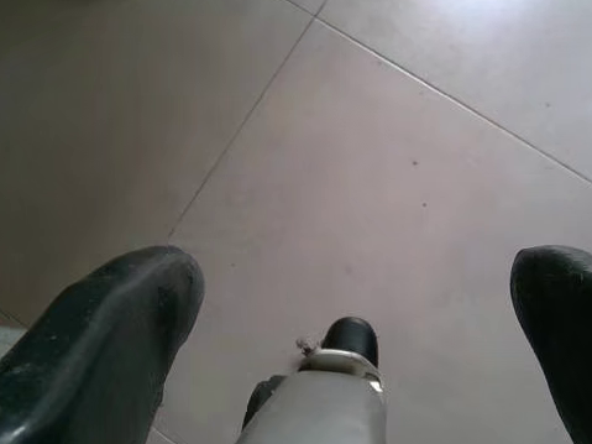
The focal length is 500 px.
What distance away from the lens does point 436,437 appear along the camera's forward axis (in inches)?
23.91

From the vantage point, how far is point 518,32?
0.63 metres

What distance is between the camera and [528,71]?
626mm

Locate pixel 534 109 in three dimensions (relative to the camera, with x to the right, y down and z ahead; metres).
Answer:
(0.303, -0.143, 0.622)

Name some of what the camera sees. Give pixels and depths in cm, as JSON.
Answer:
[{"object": "floor", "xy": [425, 172], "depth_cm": 63.2}]

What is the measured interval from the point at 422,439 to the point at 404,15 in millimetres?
541

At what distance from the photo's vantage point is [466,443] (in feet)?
1.98

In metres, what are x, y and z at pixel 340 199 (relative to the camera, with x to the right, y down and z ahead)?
(0.058, -0.028, 0.644)

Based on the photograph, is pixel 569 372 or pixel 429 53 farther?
pixel 429 53

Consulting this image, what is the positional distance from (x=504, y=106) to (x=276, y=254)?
34.8cm

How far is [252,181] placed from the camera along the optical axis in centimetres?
66.4

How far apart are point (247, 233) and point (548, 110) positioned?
41.4 centimetres

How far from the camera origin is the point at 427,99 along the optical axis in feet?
2.09

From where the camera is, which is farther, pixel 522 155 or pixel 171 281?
pixel 522 155

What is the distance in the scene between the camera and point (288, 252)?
64.9 centimetres

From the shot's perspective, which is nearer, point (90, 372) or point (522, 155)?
point (90, 372)

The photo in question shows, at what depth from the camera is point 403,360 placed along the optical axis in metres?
0.62

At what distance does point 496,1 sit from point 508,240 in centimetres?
30.9
